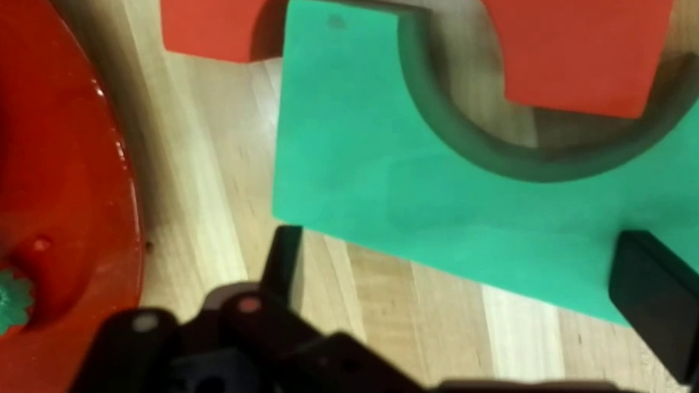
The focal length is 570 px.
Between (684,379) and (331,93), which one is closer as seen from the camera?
(684,379)

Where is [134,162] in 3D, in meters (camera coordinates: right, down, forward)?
(-0.102, -0.016, 0.268)

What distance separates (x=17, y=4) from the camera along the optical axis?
0.237m

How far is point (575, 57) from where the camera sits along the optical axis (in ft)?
0.477

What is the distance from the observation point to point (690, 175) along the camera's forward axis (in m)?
0.146

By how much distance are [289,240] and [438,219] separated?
0.053 m

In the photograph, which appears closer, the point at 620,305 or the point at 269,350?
the point at 269,350

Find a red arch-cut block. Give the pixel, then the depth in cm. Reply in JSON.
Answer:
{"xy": [579, 2], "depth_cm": 14.1}

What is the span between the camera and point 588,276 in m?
0.163

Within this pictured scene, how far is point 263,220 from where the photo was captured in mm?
249

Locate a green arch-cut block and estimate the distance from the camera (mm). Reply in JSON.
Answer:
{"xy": [479, 225], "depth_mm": 170}

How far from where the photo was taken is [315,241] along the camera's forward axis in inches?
9.50

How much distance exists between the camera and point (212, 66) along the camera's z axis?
0.234 m

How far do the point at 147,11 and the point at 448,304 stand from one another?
0.570ft

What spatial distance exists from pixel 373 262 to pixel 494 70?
0.091 metres

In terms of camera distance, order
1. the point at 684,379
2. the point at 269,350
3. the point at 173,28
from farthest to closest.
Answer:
the point at 173,28
the point at 684,379
the point at 269,350

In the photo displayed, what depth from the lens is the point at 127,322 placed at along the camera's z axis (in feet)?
0.340

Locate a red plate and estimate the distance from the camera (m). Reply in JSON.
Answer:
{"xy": [53, 165], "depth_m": 0.286}

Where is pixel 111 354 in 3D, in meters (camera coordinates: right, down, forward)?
(-0.040, 0.027, 0.097)

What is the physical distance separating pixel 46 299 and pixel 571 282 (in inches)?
10.84
